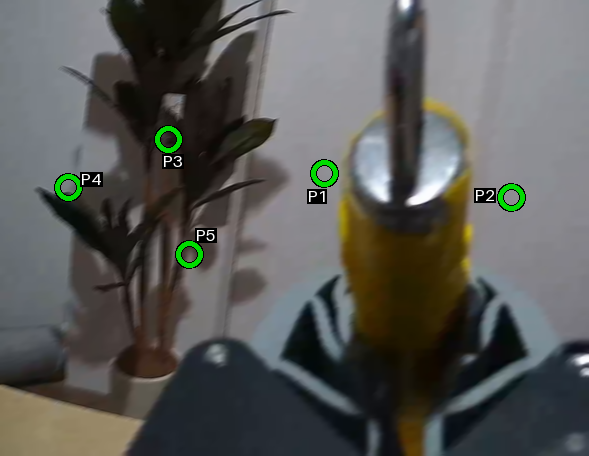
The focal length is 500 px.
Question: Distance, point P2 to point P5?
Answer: As the crow flies, point P2 to point P5 is 106 centimeters.

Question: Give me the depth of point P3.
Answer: From the viewpoint of this photo, point P3 is 149 centimeters away.

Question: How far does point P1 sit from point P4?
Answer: The actual distance between point P4 and point P1 is close to 90 centimeters.

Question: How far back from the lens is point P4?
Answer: Point P4 lies at roughly 188 centimeters from the camera.

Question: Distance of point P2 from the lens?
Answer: From the lens, point P2 is about 156 centimeters away.

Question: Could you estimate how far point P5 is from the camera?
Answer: Point P5 lies at roughly 170 centimeters from the camera.

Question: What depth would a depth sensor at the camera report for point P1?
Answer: The camera sees point P1 at a depth of 180 centimeters.

